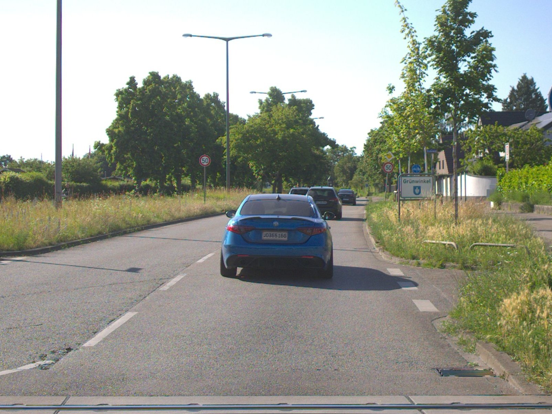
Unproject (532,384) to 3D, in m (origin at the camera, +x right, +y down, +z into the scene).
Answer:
(2.07, 1.42, 9.52)

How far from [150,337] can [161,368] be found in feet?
6.80

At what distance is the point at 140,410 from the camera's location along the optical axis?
8.61 meters

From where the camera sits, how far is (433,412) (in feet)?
28.4

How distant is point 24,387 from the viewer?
9.38m

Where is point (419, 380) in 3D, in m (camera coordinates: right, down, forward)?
(1.21, 1.46, 9.97)

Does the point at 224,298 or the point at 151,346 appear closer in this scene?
the point at 151,346

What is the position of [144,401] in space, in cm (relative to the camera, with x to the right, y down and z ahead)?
(-100, 146, 897)

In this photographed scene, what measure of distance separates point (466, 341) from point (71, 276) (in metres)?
9.07

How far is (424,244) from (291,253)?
6.59m

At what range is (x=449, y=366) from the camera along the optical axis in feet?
35.6

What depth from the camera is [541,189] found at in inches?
2030

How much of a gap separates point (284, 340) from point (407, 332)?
66.0 inches

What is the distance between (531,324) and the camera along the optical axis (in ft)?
37.3

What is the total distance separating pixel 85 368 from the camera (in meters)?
10.2

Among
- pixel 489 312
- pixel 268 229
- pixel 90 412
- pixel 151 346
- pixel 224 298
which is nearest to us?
pixel 90 412

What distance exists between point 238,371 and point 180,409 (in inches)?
65.8

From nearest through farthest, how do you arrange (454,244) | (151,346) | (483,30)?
1. (151,346)
2. (454,244)
3. (483,30)

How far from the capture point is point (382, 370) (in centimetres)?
1048

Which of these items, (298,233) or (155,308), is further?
(298,233)

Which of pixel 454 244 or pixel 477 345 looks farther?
pixel 454 244

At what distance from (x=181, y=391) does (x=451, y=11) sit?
1978 centimetres

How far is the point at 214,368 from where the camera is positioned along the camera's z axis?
1045 cm
